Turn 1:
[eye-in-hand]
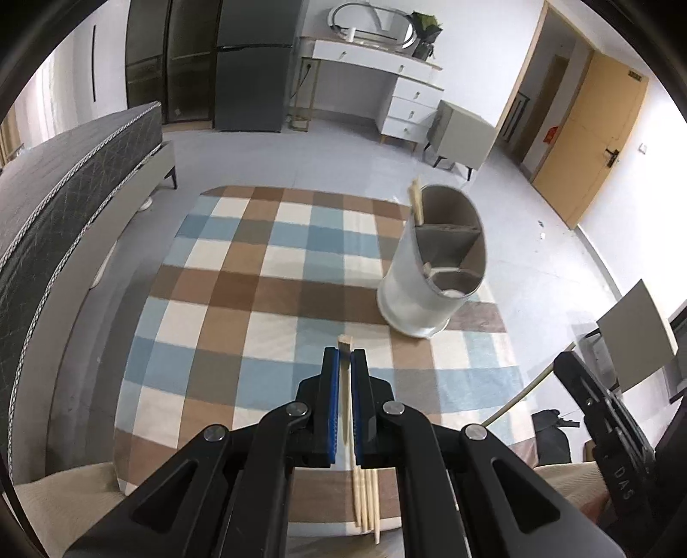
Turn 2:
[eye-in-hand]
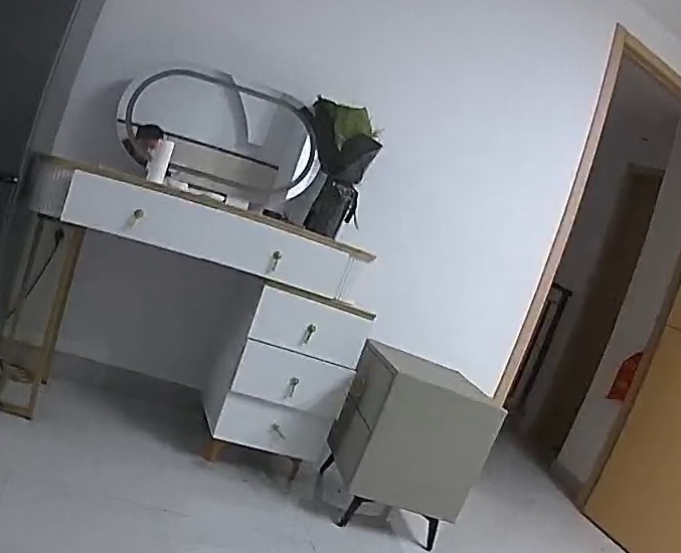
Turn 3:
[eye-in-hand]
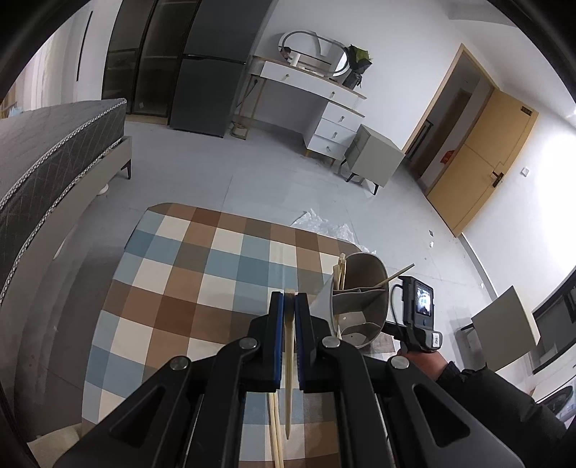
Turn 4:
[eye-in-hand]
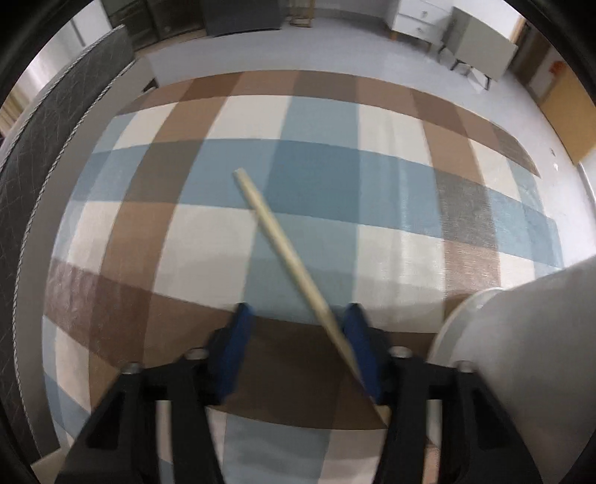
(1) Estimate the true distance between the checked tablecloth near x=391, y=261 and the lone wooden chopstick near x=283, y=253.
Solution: 6.6 centimetres
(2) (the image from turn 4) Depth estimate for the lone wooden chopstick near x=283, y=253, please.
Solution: 13.4 centimetres
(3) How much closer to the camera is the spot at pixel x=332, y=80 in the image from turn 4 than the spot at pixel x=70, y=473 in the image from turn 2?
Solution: 116.3 centimetres
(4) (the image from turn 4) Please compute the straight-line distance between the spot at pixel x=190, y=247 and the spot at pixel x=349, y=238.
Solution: 9.9 centimetres
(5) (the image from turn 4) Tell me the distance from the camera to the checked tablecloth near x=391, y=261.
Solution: 13.2 centimetres
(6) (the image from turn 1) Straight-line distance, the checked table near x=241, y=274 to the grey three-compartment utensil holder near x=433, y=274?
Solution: 26.2 centimetres
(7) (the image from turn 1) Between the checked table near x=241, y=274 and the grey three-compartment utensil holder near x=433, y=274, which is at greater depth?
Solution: The checked table
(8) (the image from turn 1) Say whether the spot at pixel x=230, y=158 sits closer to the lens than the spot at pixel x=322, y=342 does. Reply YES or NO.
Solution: NO
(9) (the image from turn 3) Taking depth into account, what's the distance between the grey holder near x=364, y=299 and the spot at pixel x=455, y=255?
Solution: 215.1 centimetres
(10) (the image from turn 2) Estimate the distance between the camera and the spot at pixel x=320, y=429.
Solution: 179.6 centimetres
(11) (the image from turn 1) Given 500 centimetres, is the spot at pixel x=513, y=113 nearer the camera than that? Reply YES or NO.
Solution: YES
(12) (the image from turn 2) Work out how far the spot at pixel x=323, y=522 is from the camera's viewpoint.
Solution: 162.1 centimetres
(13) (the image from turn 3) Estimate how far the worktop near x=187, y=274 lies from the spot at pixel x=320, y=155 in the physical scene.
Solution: 187.3 centimetres
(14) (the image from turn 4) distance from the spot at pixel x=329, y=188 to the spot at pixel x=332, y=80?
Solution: 14.1 centimetres
